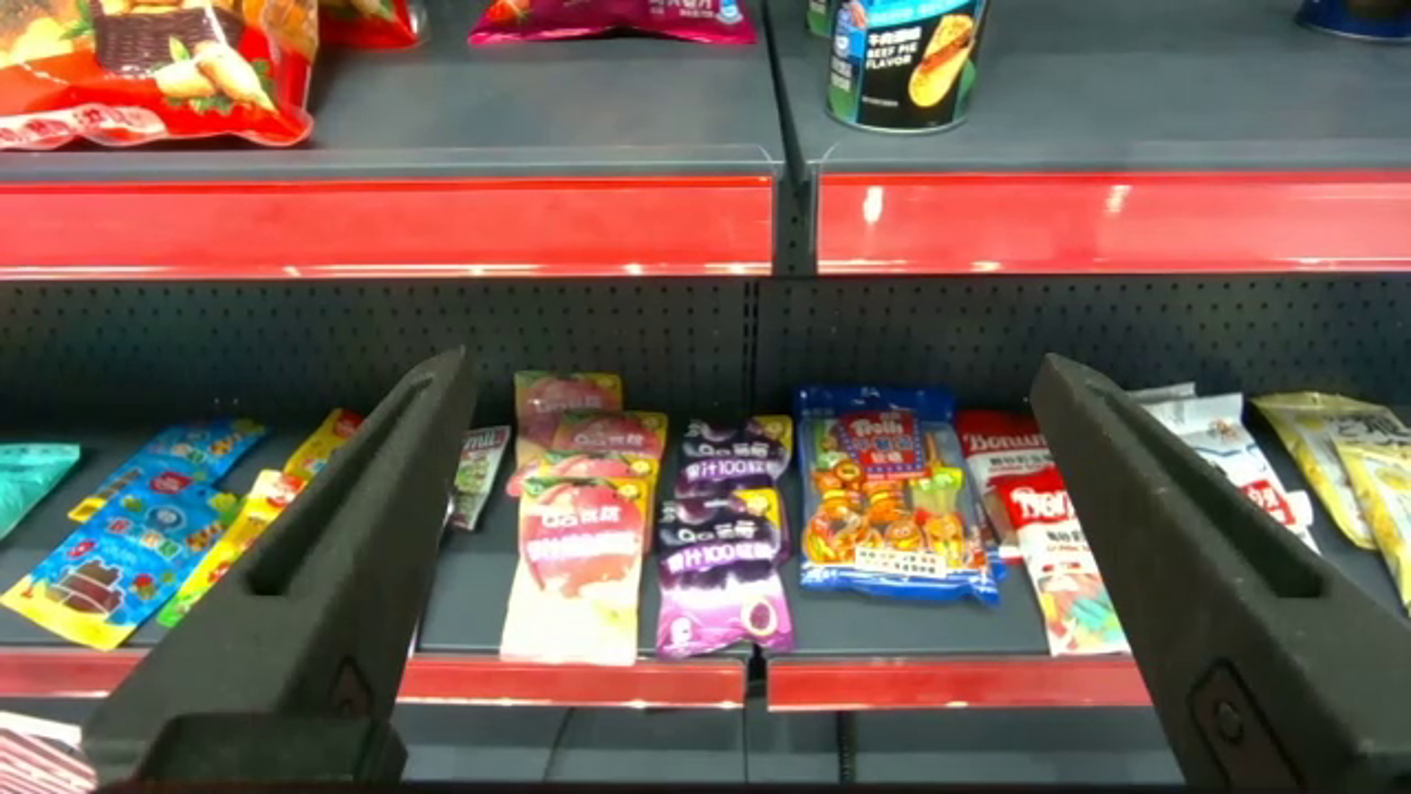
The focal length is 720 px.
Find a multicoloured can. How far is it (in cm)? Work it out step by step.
Position in the image: (905, 40)
Edge pixels: (830, 66), (975, 66)
Apparent size = 975 - 830 = 145 px
Actual size: about 6.2 cm
Distance = focal length * actual size / apparent size = 720 * 6.2 / 145 = 30.8 cm
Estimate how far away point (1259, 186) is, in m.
0.283
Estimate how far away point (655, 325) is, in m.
0.710
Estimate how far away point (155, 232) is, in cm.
30.6
